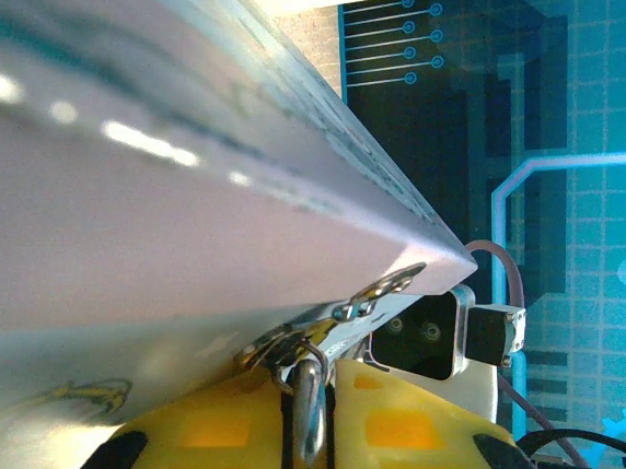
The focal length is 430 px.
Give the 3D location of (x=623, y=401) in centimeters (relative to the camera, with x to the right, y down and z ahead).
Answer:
(43.3, 23.4, 60.4)

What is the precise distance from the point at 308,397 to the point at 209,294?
2.3cm

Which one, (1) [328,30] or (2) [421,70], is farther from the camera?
(2) [421,70]

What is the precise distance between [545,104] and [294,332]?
0.626 metres

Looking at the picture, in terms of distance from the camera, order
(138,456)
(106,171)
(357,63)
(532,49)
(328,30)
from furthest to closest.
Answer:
(357,63)
(532,49)
(328,30)
(138,456)
(106,171)

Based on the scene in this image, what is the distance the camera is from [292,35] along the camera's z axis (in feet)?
1.349

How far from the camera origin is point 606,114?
56.4 centimetres

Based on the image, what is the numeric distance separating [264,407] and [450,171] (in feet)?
2.022

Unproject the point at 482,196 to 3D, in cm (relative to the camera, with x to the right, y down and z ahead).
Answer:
(24.7, -5.6, 62.7)

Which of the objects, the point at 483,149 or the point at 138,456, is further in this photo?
the point at 483,149

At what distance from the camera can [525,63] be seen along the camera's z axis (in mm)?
586

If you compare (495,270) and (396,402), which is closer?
(396,402)

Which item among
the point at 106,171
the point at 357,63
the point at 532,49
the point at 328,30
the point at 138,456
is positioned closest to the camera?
the point at 106,171

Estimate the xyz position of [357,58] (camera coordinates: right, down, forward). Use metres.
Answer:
(0.068, -0.272, 0.656)

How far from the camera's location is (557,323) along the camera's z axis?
616 mm

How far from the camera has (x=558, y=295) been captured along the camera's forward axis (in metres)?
0.611

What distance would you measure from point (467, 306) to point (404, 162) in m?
0.492

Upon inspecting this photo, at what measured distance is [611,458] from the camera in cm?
54.1

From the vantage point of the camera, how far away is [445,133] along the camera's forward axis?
2.069ft

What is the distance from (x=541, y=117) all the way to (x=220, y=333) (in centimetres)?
64.1

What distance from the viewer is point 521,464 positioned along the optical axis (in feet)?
0.185

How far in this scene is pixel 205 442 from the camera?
0.061 m

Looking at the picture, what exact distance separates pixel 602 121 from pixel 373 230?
25.22 inches
